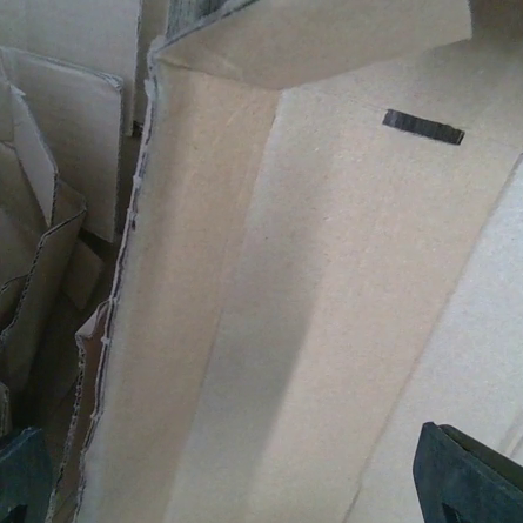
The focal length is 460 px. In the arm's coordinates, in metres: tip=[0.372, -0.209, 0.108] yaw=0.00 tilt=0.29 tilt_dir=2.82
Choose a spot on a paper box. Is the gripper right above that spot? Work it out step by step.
Paper box: pixel (323, 173)
Where the gripper would land: (276, 346)
Gap right in the picture ≈ 0.011 m
Gap up in the picture ≈ 0.051 m
Picture right, in the arm's axes = (cos(yaw), sin(yaw)) = (cos(0.00), sin(0.00)) = (1.000, 0.000)
Picture up, in the arm's axes = (-sin(yaw), cos(yaw)) = (0.000, 1.000)
Move = gap right × picture right + gap up × picture up = 0.011 × (1.000, 0.000) + 0.051 × (0.000, 1.000) = (0.011, 0.051) m
Goal = tip + move = (0.372, -0.209) + (0.011, 0.051) = (0.383, -0.158) m
Distance to move = √(0.011² + 0.051²) = 0.052 m
Lined up (within 0.02 m)? 0.052 ≥ 0.02, so no
